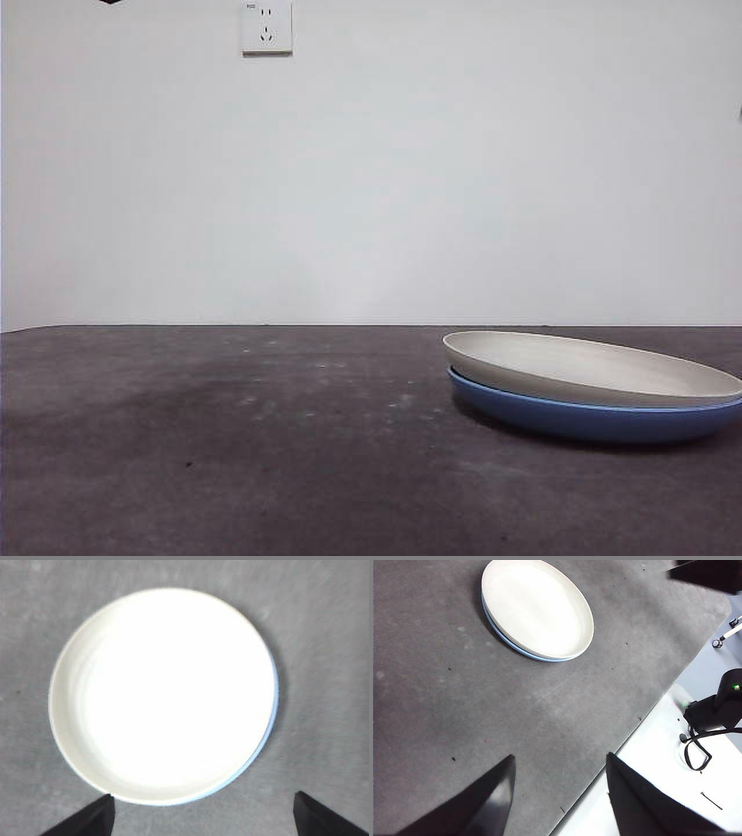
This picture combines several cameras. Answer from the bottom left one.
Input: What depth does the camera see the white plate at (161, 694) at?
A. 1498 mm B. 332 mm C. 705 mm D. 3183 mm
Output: B. 332 mm
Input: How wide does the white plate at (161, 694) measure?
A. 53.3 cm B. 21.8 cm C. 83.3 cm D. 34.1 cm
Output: B. 21.8 cm
